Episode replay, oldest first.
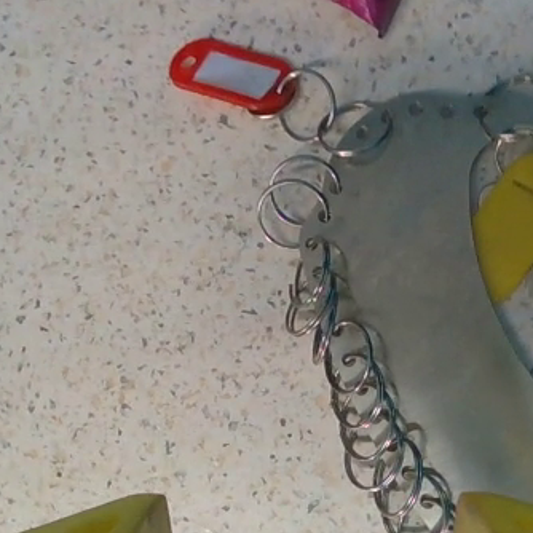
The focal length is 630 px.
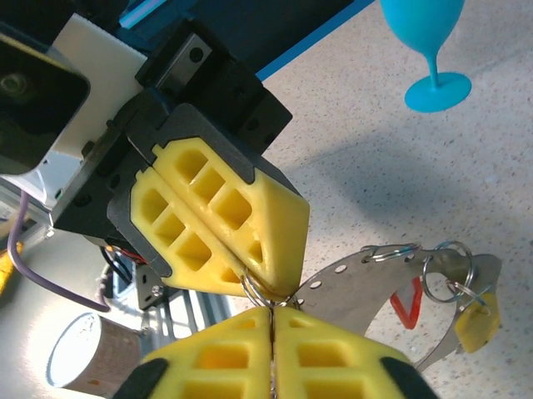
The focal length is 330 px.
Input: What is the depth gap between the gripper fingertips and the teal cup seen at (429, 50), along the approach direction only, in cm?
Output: 32.2
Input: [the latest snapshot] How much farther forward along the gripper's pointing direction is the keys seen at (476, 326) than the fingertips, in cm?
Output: 2.2
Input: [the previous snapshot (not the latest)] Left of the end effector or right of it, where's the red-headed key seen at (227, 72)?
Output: left
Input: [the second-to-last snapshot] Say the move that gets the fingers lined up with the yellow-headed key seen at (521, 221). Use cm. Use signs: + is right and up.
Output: +6.1, +1.1
